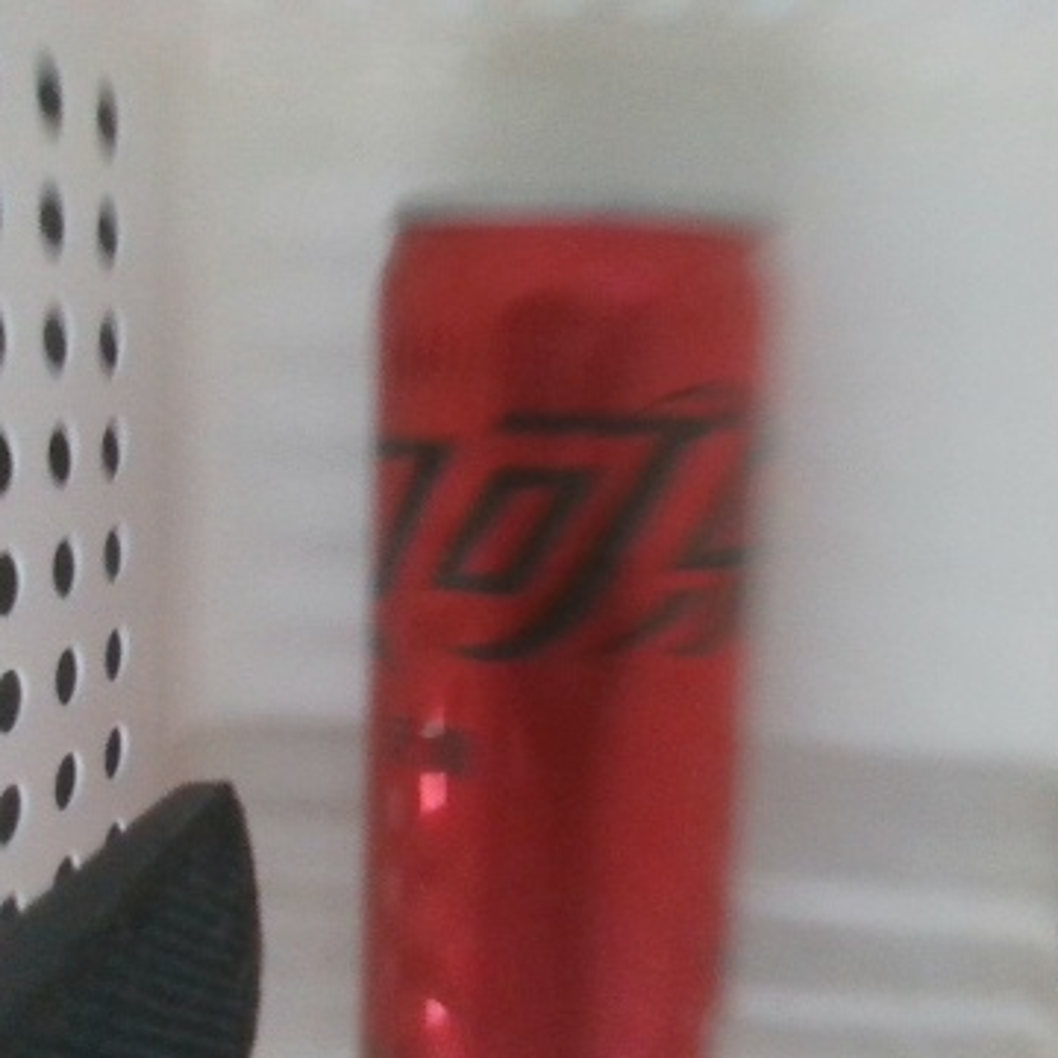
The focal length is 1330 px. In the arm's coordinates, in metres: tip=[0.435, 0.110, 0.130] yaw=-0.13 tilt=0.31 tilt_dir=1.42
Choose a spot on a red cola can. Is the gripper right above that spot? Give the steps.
Red cola can: pixel (556, 636)
Going straight down, the gripper lands at: (653, 675)
Error right in the image ≈ -0.014 m
Error up in the image ≈ 0.013 m
Image right, in the arm's axes = (cos(yaw), sin(yaw)) = (cos(-0.13), sin(-0.13)) = (0.992, -0.130)
Image up, in the arm's axes = (-sin(yaw), cos(yaw)) = (0.130, 0.992)
Move = error right × image right + error up × image up = -0.014 × (0.992, -0.130) + 0.013 × (0.130, 0.992) = (-0.012, 0.015) m
New position = tip + move = (0.435, 0.110) + (-0.012, 0.015) = (0.423, 0.125) m
Length of the move = √((-0.012)² + 0.015²) = 0.019 m
Lined up (within 0.02 m)? 0.019 < 0.02, so yes
